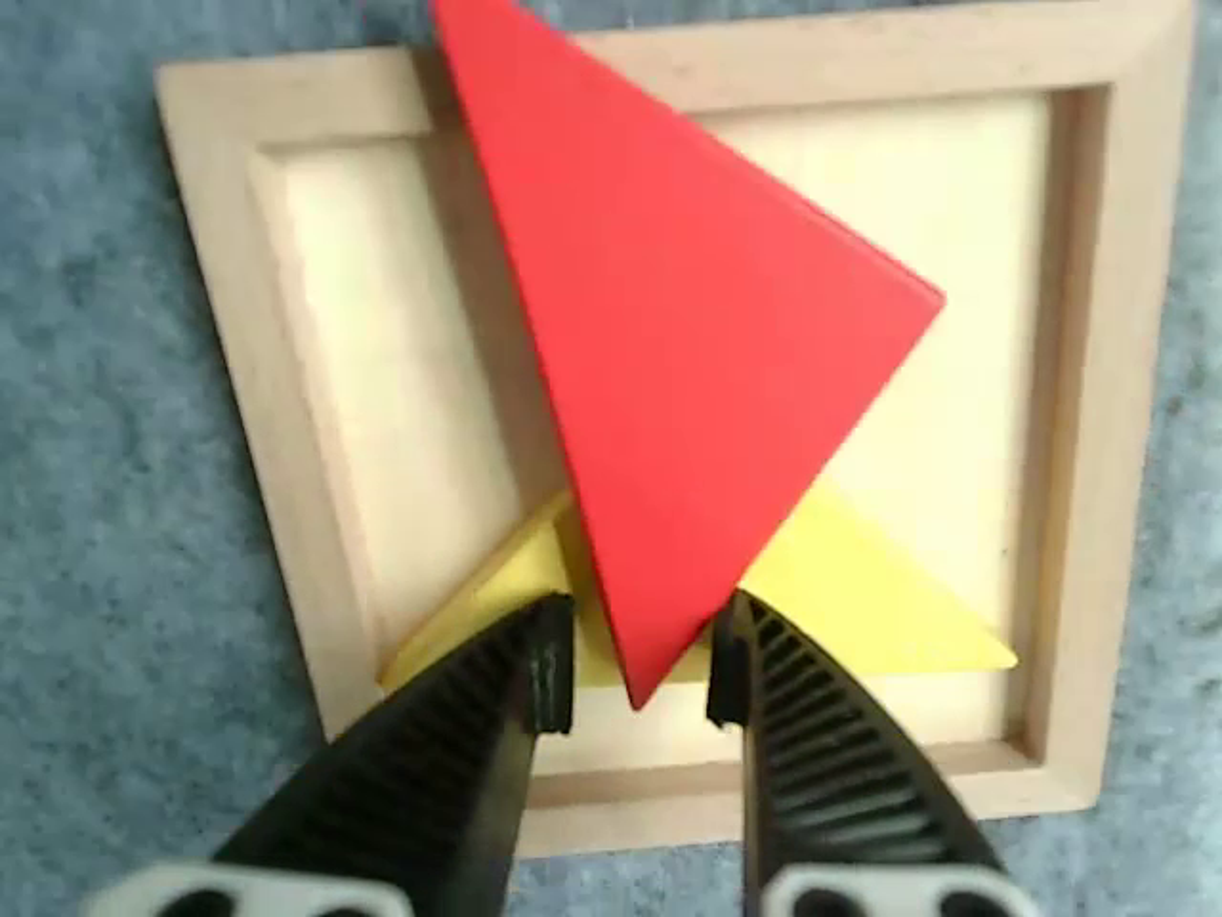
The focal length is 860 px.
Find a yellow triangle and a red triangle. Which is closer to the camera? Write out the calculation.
Yellow triangle: pixel (829, 572), depth ≈ 12.3 cm
Red triangle: pixel (718, 329), depth ≈ 10.1 cm
Compare the depths: 10.1 < 12.3
Closer: red triangle
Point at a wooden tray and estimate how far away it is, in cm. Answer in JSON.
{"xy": [995, 142], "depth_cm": 10.8}
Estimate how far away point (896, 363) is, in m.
0.102
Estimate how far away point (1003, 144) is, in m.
0.108
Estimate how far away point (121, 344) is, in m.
0.115
